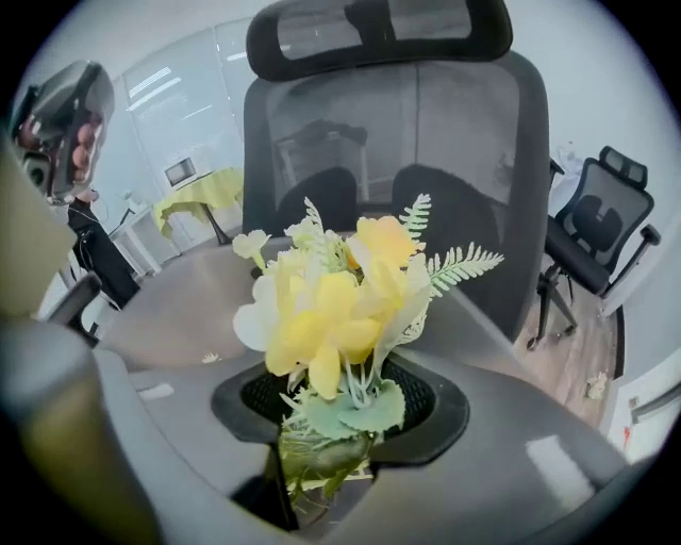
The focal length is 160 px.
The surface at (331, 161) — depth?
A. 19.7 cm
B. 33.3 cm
A
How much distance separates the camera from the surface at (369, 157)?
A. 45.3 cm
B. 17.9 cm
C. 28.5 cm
B
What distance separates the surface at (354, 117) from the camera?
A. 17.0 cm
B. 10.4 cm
A
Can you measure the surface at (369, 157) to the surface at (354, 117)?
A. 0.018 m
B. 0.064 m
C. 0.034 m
B
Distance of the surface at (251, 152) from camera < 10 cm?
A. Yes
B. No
B
